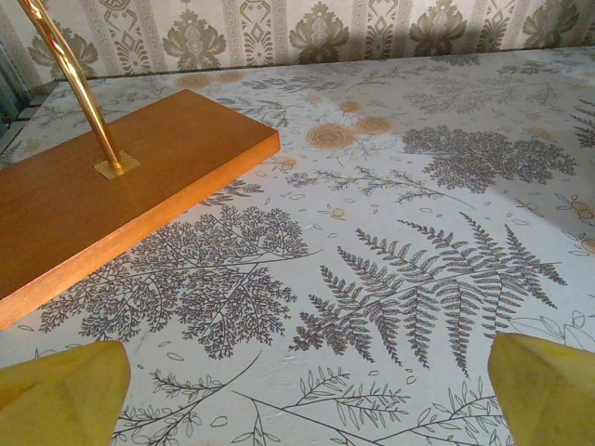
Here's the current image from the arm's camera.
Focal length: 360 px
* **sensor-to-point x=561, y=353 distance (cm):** 7.7
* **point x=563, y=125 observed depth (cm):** 31.7
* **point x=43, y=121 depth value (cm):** 34.0
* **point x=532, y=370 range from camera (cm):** 7.7
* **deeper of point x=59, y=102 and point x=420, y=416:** point x=59, y=102
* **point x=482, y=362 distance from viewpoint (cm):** 17.1
